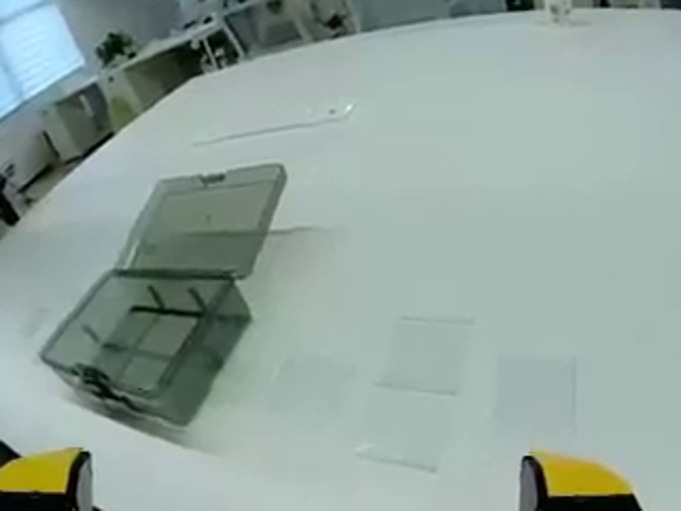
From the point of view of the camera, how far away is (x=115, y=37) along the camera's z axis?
370.0 cm

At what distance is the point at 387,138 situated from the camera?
55.2cm

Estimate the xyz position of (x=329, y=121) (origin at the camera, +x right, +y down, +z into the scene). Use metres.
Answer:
(-0.013, -0.201, 0.654)

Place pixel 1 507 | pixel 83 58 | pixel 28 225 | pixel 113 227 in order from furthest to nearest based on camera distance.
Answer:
pixel 83 58, pixel 28 225, pixel 113 227, pixel 1 507

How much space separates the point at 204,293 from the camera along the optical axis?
0.359 meters

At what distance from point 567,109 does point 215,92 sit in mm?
876

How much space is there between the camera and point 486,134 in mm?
491

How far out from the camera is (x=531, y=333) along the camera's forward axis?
27.0cm

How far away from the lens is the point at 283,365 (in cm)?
31.0

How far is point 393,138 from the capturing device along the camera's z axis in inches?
21.49

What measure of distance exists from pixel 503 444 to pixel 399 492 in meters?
0.062

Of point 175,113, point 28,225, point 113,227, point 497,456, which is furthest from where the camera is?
point 175,113

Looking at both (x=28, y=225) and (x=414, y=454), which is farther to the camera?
(x=28, y=225)

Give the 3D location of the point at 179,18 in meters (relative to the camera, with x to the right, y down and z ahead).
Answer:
(-2.076, -3.216, 5.099)

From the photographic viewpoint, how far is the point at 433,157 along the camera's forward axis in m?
0.480

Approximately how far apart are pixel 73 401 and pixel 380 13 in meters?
1.317

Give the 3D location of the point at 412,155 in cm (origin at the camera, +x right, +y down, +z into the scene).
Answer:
(8.4, -11.3, 49.8)

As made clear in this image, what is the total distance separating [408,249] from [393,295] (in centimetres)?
5.4

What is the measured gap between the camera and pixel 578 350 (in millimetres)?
247

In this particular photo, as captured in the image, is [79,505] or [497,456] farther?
[497,456]

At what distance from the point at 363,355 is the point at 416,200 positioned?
185 millimetres

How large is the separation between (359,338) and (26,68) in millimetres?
5423

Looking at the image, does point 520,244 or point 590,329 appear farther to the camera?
point 520,244
